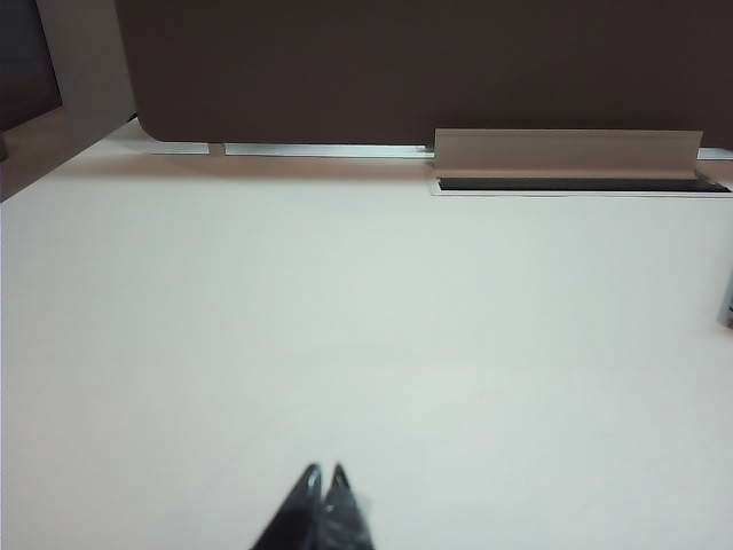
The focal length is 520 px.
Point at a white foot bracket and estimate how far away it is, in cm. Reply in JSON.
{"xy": [566, 155], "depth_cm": 73.8}
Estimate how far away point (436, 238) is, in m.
0.545
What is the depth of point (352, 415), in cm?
32.1
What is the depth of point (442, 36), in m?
0.682
